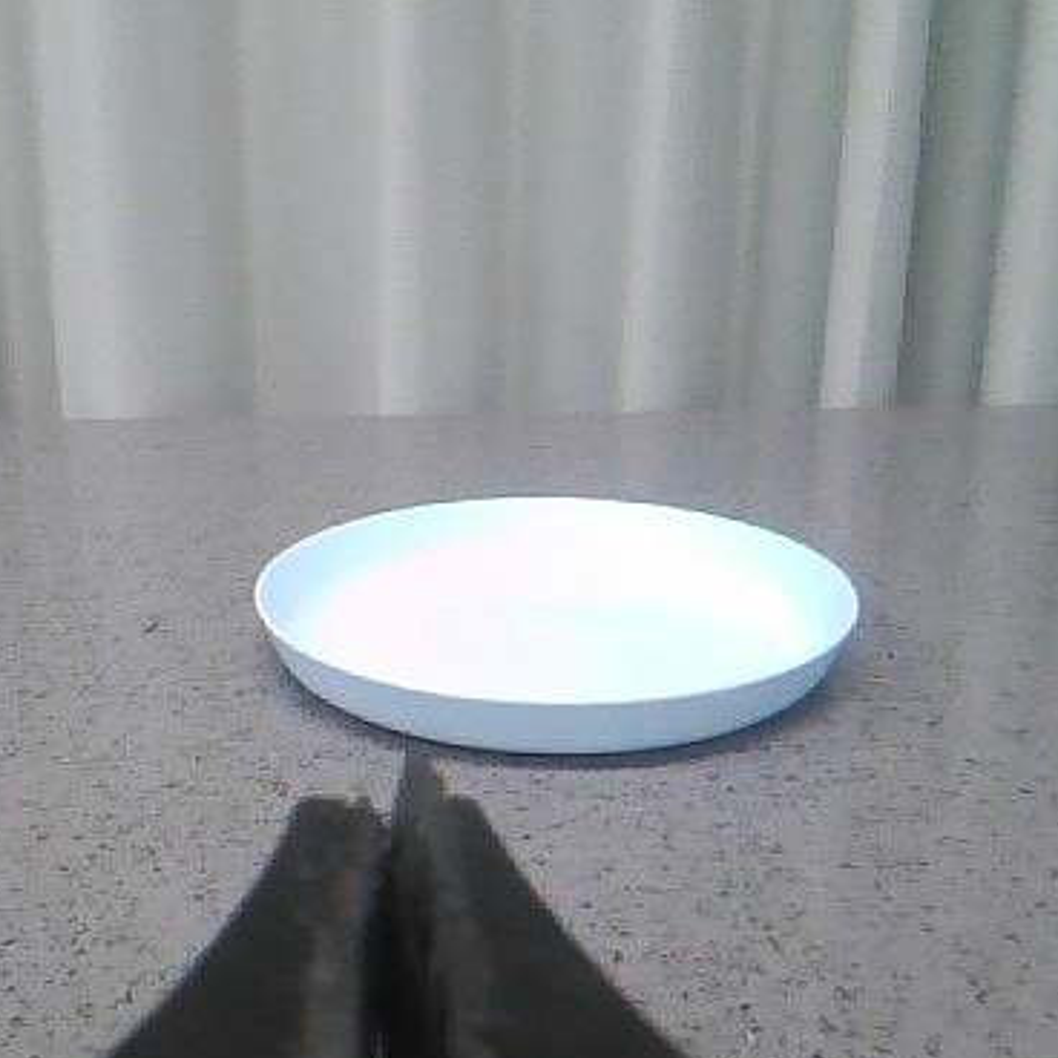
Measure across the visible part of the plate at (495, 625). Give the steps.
Physical size ≈ 17.6 cm
Edge pixels: (265, 625), (852, 625)
Size in pixels = 852 - 265 = 587 px
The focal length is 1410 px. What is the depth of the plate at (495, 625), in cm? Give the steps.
Distance = focal length × physical size / size in pixels = 1410 × 17.6 / 587 = 42.3 cm
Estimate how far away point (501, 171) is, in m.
0.741
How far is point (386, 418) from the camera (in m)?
0.761
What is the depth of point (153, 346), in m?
0.759
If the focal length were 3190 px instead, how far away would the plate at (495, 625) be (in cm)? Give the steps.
Distance = focal length × physical size / size in pixels = 3190 × 17.6 / 587 = 95.6 cm
